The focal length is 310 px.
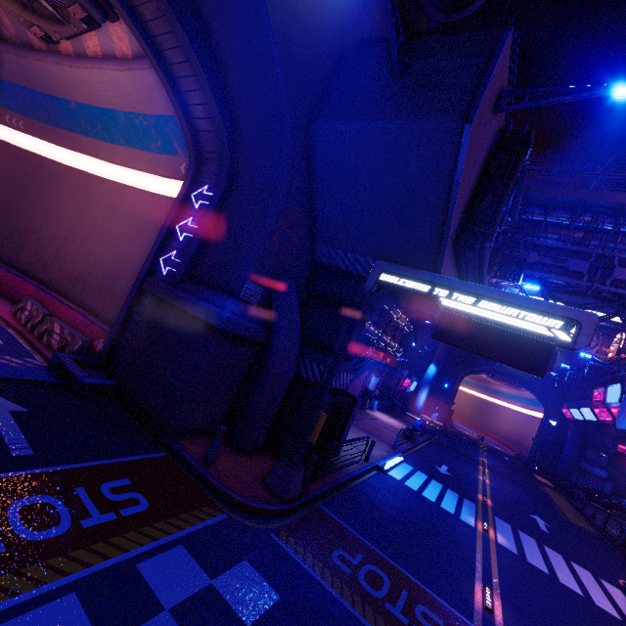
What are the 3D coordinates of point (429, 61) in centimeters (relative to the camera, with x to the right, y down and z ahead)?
(323, -696, 865)

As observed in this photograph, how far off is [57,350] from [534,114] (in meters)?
92.0

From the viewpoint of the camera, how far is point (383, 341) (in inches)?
1837

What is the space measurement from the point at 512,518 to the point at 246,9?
24066mm

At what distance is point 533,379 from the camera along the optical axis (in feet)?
158

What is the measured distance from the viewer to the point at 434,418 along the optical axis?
51.3 m

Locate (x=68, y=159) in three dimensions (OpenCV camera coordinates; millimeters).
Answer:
(-13839, -8681, 17750)

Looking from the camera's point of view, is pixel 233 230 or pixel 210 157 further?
pixel 210 157

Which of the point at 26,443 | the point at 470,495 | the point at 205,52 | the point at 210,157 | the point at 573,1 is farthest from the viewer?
the point at 573,1

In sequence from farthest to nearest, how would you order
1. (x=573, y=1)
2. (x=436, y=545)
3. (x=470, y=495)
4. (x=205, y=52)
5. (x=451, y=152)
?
1. (x=573, y=1)
2. (x=470, y=495)
3. (x=436, y=545)
4. (x=205, y=52)
5. (x=451, y=152)

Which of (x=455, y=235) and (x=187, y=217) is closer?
(x=455, y=235)

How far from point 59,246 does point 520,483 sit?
129 feet

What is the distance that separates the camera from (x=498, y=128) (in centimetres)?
980

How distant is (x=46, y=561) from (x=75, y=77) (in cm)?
1837

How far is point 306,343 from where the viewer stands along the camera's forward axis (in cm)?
1258

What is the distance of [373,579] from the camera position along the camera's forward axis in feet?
23.7

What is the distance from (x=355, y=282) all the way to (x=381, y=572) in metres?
8.63

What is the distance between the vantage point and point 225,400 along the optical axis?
10.5 metres

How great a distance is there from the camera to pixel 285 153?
10.0 m

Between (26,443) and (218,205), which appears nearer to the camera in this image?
(26,443)

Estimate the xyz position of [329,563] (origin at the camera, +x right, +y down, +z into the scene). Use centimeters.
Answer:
(37, 569, 710)

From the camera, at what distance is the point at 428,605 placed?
717 centimetres

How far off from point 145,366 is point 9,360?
405cm
